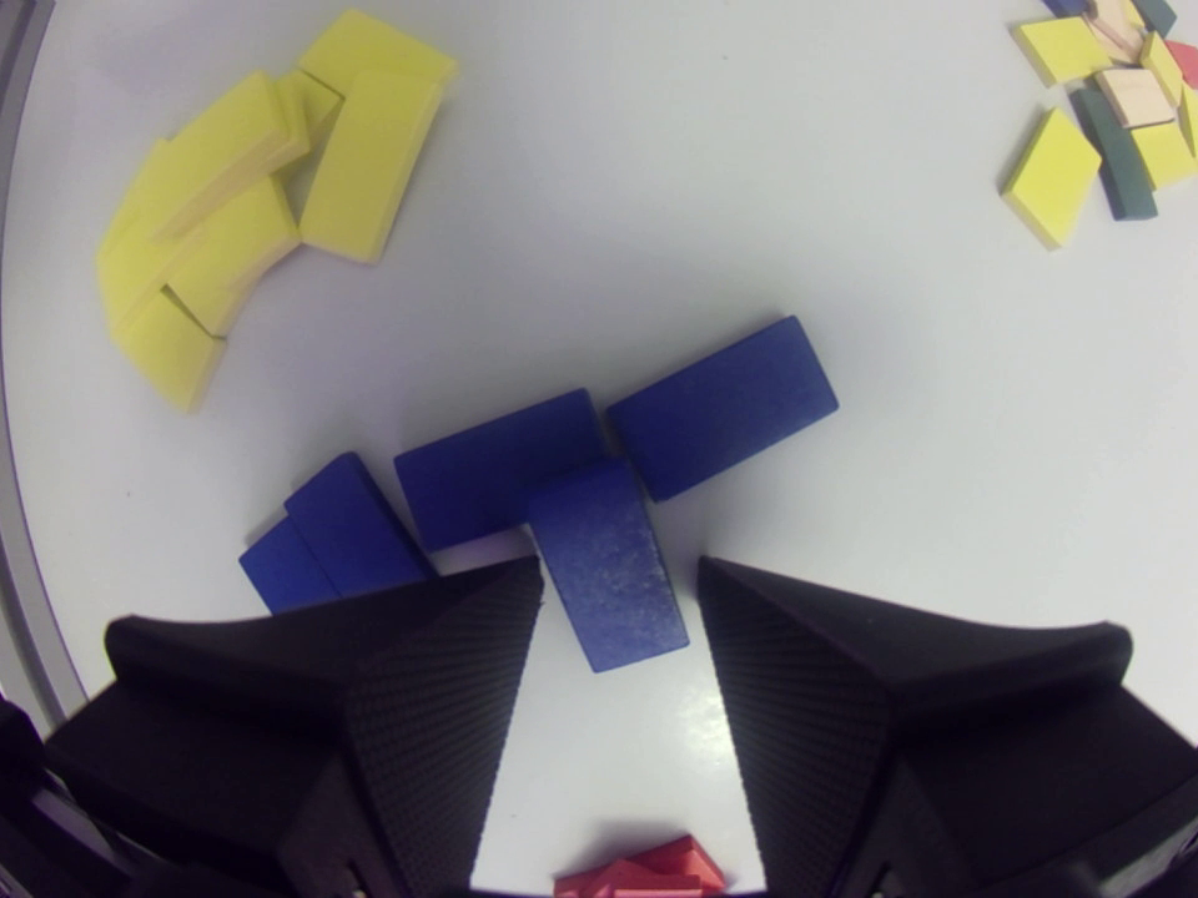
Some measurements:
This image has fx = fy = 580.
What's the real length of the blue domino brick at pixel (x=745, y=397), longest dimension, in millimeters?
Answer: Approximately 42 millimeters
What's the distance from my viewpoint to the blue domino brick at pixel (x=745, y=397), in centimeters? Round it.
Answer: Approximately 11 centimeters
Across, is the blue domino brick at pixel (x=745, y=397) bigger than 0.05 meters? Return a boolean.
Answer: False
